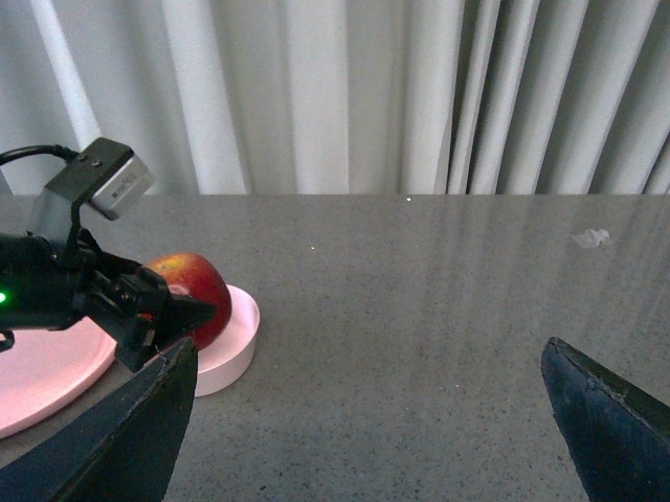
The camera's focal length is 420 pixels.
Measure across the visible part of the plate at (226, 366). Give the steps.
Real size: about 10.0 cm
Edge pixels: (208, 394), (251, 297)
Apparent size = sqrt((251 - 208)^2 + (394 - 297)^2) = 106 px
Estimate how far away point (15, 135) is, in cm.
68.4
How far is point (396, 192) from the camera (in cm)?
73.7
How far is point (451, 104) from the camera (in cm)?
61.3
